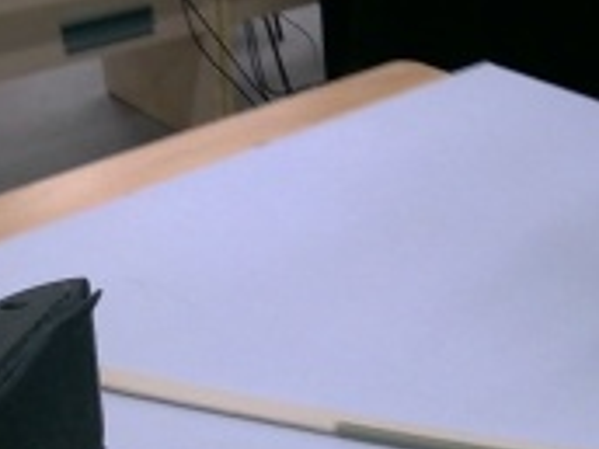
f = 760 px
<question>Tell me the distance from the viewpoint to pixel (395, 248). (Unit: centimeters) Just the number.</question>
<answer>46.7</answer>
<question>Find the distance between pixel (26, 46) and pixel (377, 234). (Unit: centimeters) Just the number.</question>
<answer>123.2</answer>
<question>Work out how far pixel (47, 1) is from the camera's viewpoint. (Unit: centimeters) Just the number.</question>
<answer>150.0</answer>
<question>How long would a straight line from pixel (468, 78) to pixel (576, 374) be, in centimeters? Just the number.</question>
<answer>39.9</answer>
